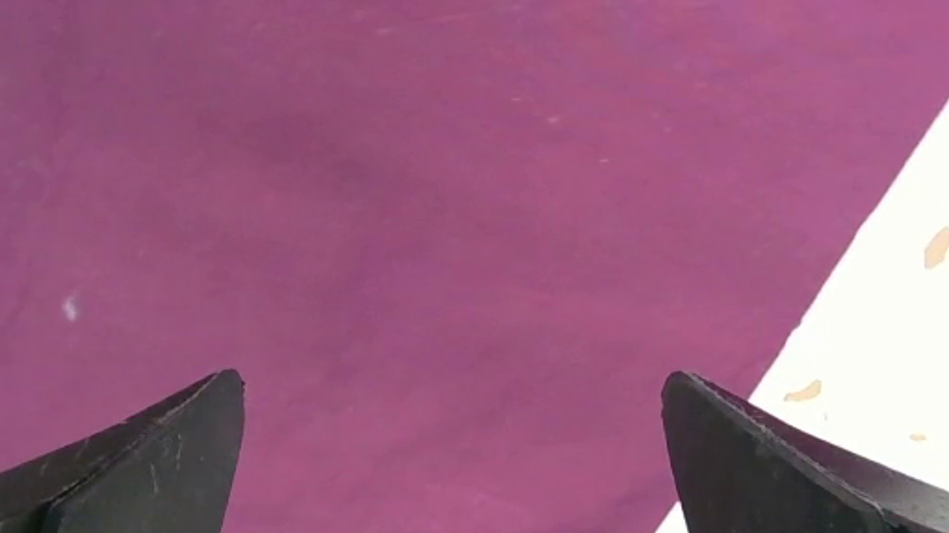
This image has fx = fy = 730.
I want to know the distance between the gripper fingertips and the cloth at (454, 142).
Distance from the fingertips to the cloth: 0.16 meters.

